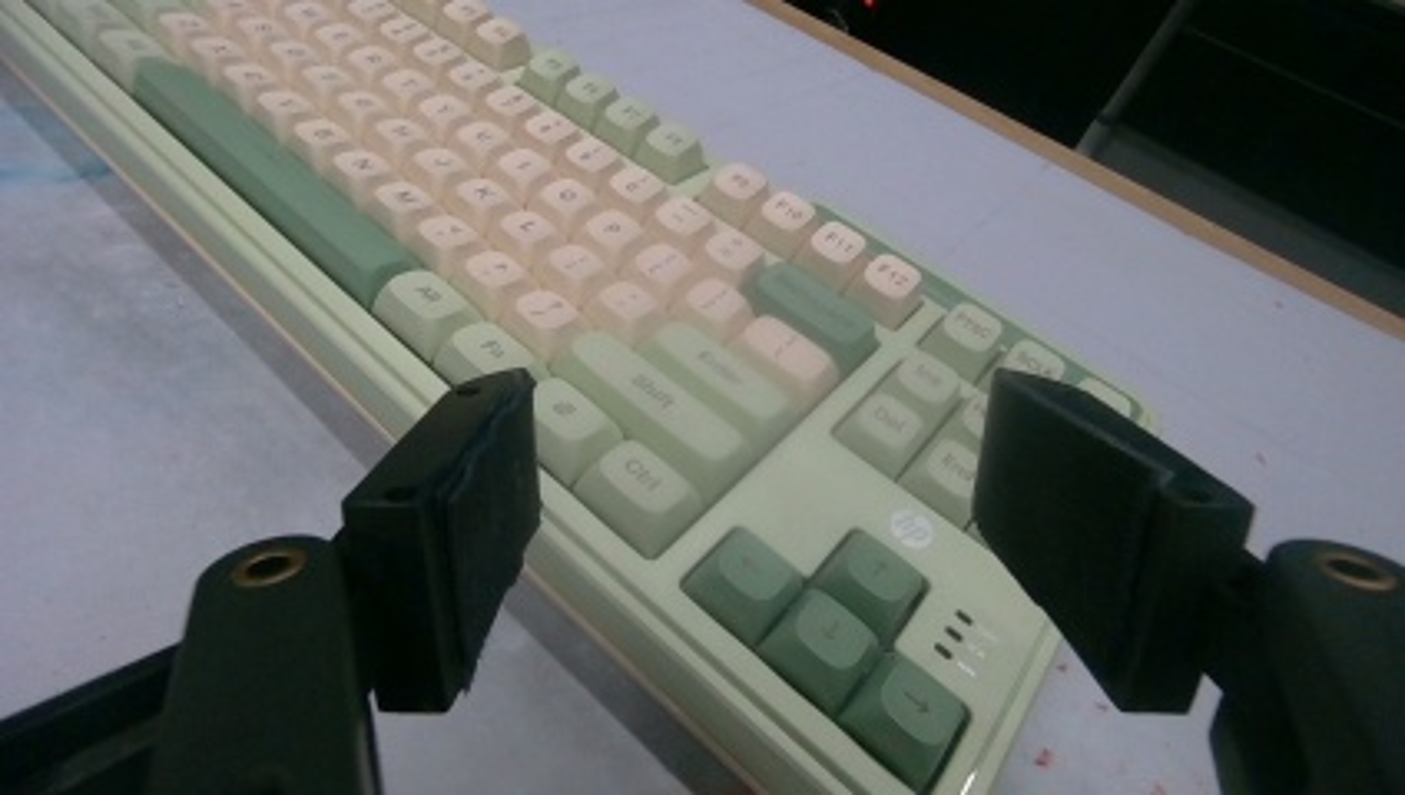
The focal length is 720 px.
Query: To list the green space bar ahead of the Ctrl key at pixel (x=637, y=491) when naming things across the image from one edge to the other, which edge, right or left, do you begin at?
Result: left
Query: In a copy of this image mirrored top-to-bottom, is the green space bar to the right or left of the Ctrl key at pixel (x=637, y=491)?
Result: left
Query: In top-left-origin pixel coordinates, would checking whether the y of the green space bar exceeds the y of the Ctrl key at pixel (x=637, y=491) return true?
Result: no
